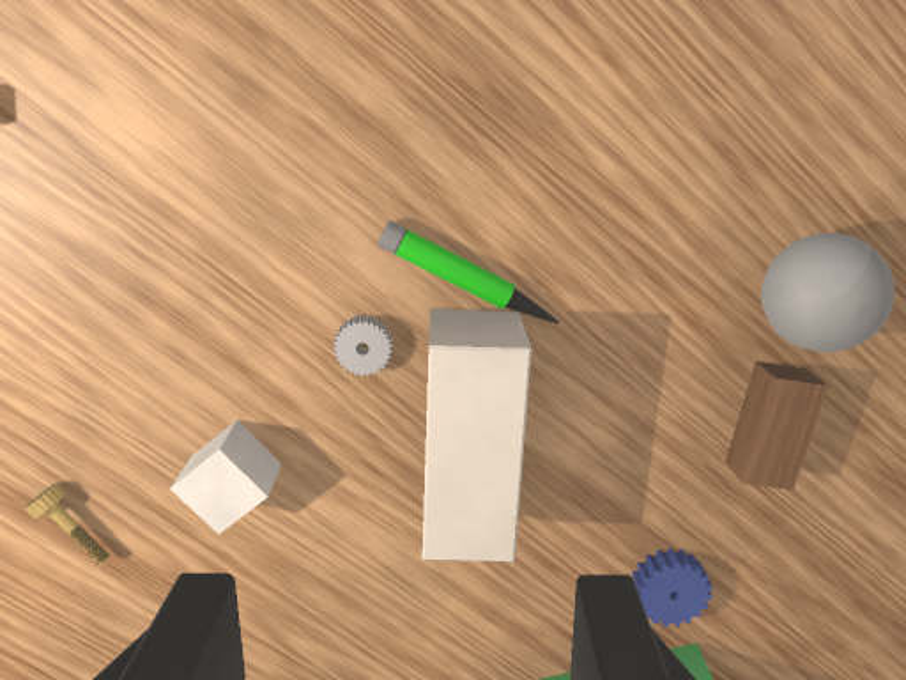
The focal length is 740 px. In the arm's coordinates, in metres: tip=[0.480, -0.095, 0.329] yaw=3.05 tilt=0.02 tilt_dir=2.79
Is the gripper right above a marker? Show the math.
Marker: pixel (459, 271)
Spot straight below the gripper: (429, 245)
Offset right in the image ≈ 0.014 m
Offset up in the image ≈ -0.013 m
Image right, in the arm's axes = (cos(yaw), sin(yaw)) = (cos(3.05), sin(3.05)) = (-0.996, 0.091)
Image up, in the arm's axes = (-sin(yaw), cos(yaw)) = (-0.091, -0.996)
Move = offset right · image right + offset up · image up = 0.014 · (-0.996, 0.091) + (-0.013) · (-0.091, -0.996) = (-0.013, 0.014) m
Goal = tip + move = (0.480, -0.095) + (-0.013, 0.014) = (0.467, -0.081) m
Distance to move = √((-0.013)² + 0.014²) = 0.019 m
Lined up (within 0.02 m)? 0.019 < 0.02, so yes
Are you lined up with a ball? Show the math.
Ball: pixel (827, 293)
Spot straight below the gripper: (429, 245)
Offset right in the image ≈ 0.177 m
Offset up in the image ≈ -0.014 m
Image right, in the arm's axes = (cos(yaw), sin(yaw)) = (cos(3.05), sin(3.05)) = (-0.996, 0.091)
Image up, in the arm's axes = (-sin(yaw), cos(yaw)) = (-0.091, -0.996)
Move = offset right · image right + offset up · image up = 0.177 · (-0.996, 0.091) + (-0.014) · (-0.091, -0.996) = (-0.175, 0.030) m
Goal = tip + move = (0.480, -0.095) + (-0.175, 0.030) = (0.305, -0.065) m
Distance to move = √((-0.175)² + 0.030²) = 0.178 m
Lined up (within 0.02 m)? 0.178 ≥ 0.02, so no
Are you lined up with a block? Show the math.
Block: pixel (475, 434)
Spot straight below the gripper: (429, 245)
Offset right in the image ≈ 0.020 m
Offset up in the image ≈ -0.078 m
Image right, in the arm's axes = (cos(yaw), sin(yaw)) = (cos(3.05), sin(3.05)) = (-0.996, 0.091)
Image up, in the arm's axes = (-sin(yaw), cos(yaw)) = (-0.091, -0.996)
Move = offset right · image right + offset up · image up = 0.020 · (-0.996, 0.091) + (-0.078) · (-0.091, -0.996) = (-0.013, 0.080) m
Goal = tip + move = (0.480, -0.095) + (-0.013, 0.080) = (0.467, -0.015) m
Distance to move = √((-0.013)² + 0.080²) = 0.081 m
Lined up (within 0.02 m)? 0.081 ≥ 0.02, so no
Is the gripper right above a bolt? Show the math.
Bolt: pixel (66, 521)
Spot straight below the gripper: (429, 245)
Offset right in the image ≈ -0.200 m
Offset up in the image ≈ -0.151 m
Image right, in the arm's axes = (cos(yaw), sin(yaw)) = (cos(3.05), sin(3.05)) = (-0.996, 0.091)
Image up, in the arm's axes = (-sin(yaw), cos(yaw)) = (-0.091, -0.996)
Move = offset right · image right + offset up · image up = -0.200 · (-0.996, 0.091) + (-0.151) · (-0.091, -0.996) = (0.213, 0.132) m
Goal = tip + move = (0.480, -0.095) + (0.213, 0.132) = (0.693, 0.037) m
Distance to move = √(0.213² + 0.132²) = 0.251 m
Lined up (within 0.02 m)? 0.251 ≥ 0.02, so no
